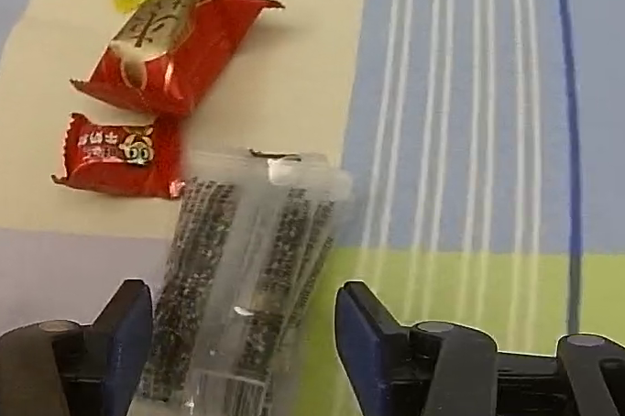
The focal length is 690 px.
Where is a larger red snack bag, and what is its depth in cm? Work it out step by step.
Pixel: (170, 50)
Endpoints: (137, 10), (216, 78)
Size in pixels = sqrt((216 - 137)^2 + (78 - 10)^2) = 104 px
True size: about 3.5 cm
Depth = focal length * true size / size in pixels = 690 * 3.5 / 104 = 23.2 cm
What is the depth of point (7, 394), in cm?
7.5
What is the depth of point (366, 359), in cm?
10.3
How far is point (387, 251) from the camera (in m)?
0.191
